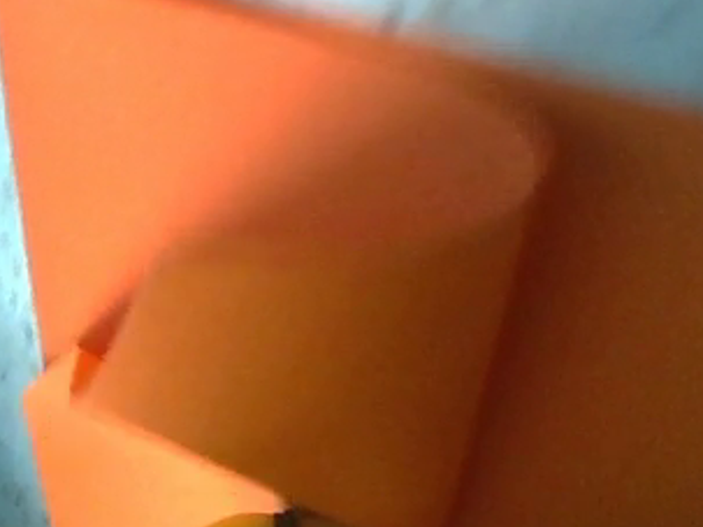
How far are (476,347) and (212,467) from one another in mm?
32

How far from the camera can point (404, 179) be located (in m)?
0.068

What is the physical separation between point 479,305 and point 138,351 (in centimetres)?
3.9

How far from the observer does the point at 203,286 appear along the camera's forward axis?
85 mm

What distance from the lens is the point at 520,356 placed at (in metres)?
0.068

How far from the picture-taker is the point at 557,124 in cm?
5.9

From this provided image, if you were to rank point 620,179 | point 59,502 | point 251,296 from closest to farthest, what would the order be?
1. point 620,179
2. point 251,296
3. point 59,502

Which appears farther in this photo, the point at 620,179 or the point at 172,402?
the point at 172,402

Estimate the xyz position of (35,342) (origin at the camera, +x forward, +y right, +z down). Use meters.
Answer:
(0.124, -0.044, 0.011)

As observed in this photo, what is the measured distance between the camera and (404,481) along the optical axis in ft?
0.256

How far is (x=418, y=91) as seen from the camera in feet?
0.213

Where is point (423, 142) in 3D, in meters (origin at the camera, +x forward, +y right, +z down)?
(0.066, 0.005, -0.009)

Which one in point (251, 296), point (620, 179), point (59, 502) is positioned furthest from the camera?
point (59, 502)

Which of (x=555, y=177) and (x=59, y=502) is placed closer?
(x=555, y=177)

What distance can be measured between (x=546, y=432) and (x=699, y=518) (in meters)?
0.012

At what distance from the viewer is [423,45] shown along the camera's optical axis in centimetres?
6.4

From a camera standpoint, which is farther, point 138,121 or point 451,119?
point 138,121

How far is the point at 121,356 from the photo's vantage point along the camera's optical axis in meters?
0.093

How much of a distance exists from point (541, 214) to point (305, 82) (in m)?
0.022

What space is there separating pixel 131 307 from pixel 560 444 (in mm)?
46

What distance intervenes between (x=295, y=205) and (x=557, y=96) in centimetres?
2.6

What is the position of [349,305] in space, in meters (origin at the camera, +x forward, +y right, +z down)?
(0.075, 0.000, 0.003)

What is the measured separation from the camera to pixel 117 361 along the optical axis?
94 mm
